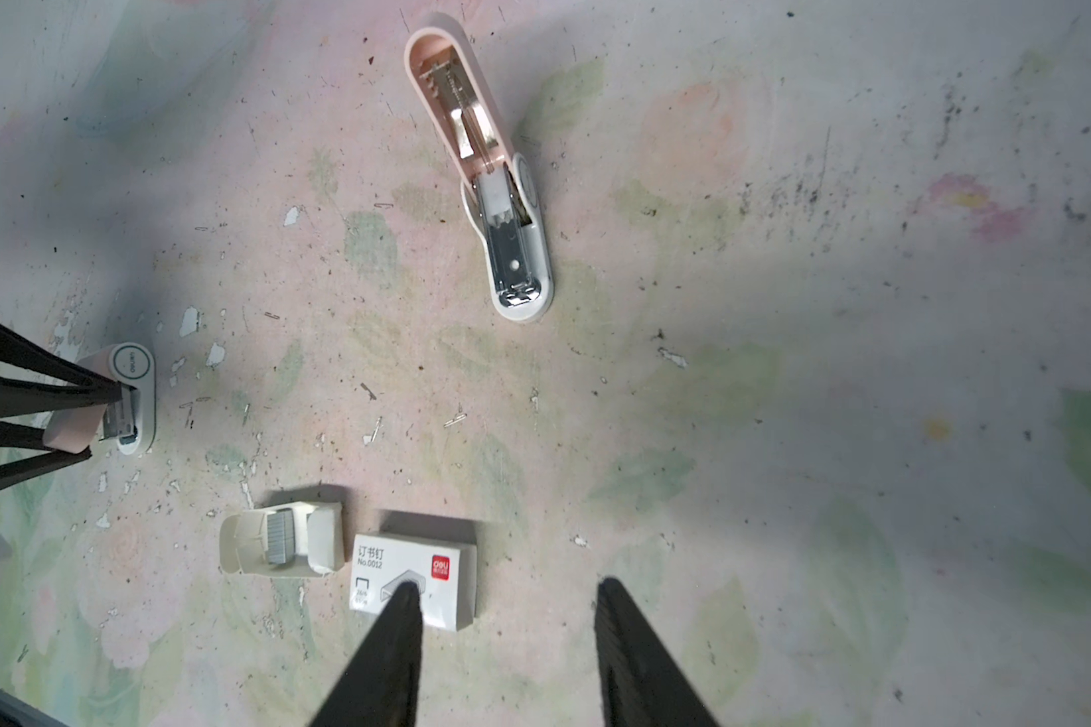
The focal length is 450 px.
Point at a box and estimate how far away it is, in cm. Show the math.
Pixel: (391, 559)
Endpoints: (352, 574), (475, 589)
Apparent size = √((475 - 352)² + (589 - 574)²) = 124 px
Actual size ≈ 5.6 cm
Distance = focal length × actual size / apparent size = 450 × 5.6 / 124 = 20.3 cm
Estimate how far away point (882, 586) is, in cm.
14.4
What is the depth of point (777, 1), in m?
0.18
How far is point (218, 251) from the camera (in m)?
0.29
